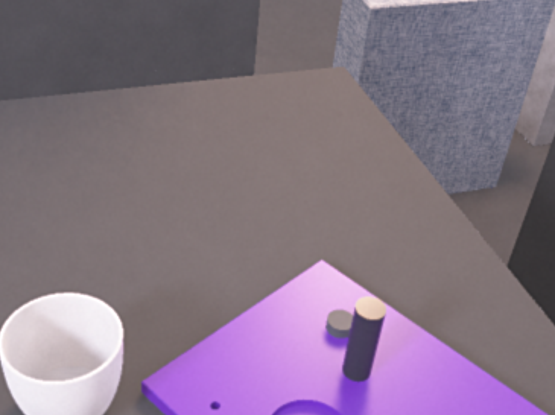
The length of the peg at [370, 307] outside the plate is 1.7 inches.
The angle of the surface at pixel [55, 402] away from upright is 3°.
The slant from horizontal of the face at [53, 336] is 80°.
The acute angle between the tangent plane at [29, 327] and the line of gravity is 3°.
